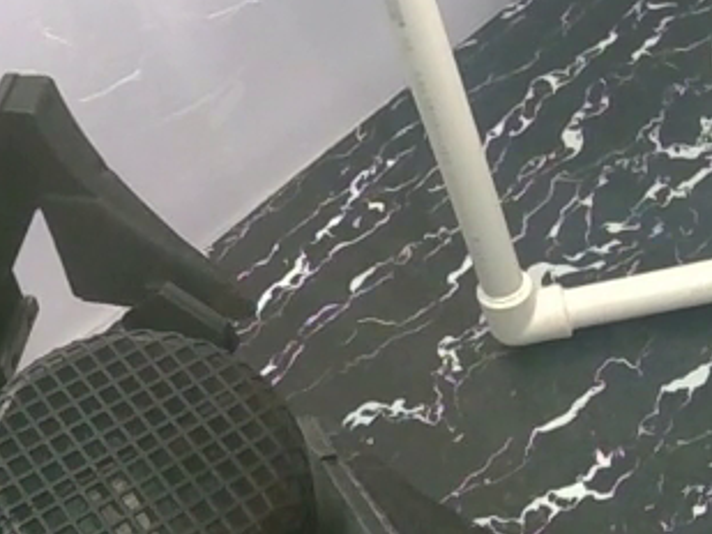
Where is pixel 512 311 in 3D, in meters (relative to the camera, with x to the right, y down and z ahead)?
(0.091, 0.028, 0.640)

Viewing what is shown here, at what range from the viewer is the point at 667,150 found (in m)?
0.75

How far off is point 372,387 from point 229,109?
1.035ft

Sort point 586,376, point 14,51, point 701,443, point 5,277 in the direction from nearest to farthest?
point 5,277 < point 701,443 < point 586,376 < point 14,51

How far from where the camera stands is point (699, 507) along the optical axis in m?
0.56

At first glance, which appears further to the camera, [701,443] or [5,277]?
[701,443]

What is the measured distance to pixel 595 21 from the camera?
88.4 centimetres

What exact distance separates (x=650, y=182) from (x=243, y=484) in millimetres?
664

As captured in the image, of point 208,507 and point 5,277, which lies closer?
point 208,507

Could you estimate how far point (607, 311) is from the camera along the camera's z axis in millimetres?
644

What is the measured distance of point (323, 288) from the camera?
766mm

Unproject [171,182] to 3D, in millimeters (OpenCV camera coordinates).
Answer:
(-164, -74, 873)

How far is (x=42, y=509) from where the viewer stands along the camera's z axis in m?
0.10

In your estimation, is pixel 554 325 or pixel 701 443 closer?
pixel 701 443

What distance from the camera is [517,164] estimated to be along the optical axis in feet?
2.60

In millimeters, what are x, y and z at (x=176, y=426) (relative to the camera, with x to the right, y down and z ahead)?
(-21, 19, 114)

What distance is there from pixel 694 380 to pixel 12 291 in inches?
16.26

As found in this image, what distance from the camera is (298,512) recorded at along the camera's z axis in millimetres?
114

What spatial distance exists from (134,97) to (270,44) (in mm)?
131

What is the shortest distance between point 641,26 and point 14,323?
641mm

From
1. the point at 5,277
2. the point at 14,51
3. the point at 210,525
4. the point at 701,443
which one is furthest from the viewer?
the point at 14,51

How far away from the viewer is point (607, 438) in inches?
23.84

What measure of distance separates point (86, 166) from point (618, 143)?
512 millimetres
